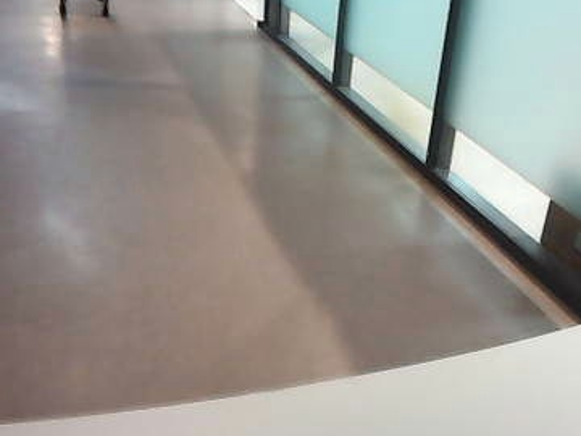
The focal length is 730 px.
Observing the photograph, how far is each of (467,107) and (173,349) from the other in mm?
1463

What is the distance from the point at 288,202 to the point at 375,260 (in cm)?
48.5

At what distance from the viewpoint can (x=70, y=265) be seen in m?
2.18

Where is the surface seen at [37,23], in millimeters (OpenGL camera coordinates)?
(-1529, 1195, -4718)

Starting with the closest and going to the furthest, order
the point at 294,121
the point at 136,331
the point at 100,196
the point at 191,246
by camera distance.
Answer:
the point at 136,331 → the point at 191,246 → the point at 100,196 → the point at 294,121

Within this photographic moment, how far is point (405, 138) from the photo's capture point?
126.39 inches

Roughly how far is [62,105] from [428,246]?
1.84 meters

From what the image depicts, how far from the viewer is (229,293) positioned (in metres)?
2.08

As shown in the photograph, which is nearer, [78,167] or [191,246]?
[191,246]

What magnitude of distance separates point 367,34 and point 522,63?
1.33 m

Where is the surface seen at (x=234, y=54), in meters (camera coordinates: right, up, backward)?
(-0.334, 0.995, -4.500)

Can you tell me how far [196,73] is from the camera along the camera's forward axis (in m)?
4.02

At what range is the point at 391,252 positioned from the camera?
7.721 ft

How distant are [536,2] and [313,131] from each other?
1.37 meters

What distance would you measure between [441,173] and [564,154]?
776 millimetres

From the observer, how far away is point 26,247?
7.384ft

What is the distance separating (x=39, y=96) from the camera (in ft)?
11.41

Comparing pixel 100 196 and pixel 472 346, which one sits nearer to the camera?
pixel 472 346

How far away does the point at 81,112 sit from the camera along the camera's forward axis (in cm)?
334.1

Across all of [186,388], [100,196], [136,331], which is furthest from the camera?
[100,196]

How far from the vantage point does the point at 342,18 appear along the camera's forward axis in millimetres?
3797

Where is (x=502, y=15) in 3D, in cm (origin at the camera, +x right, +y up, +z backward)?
(71.5, 68.8, -240.0)
